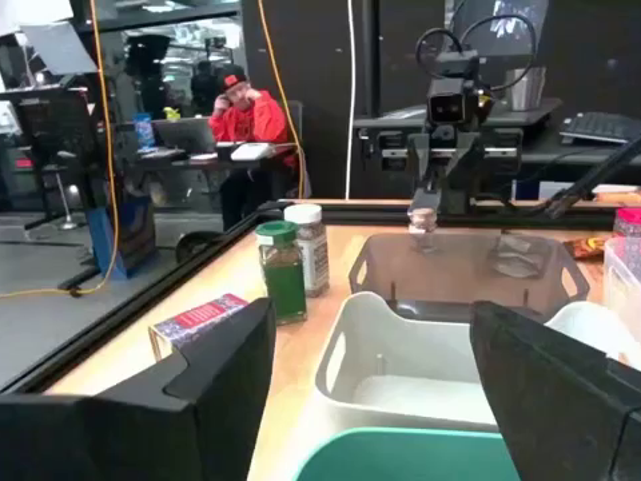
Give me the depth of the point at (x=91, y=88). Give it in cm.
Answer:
229.6 cm
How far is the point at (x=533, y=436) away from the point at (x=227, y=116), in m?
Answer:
2.721 m
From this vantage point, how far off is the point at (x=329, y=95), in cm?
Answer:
252.0 cm
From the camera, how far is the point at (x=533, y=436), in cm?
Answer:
7.9 cm
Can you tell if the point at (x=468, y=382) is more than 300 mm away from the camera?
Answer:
Yes
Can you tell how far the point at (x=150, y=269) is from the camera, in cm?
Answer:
294.0 cm
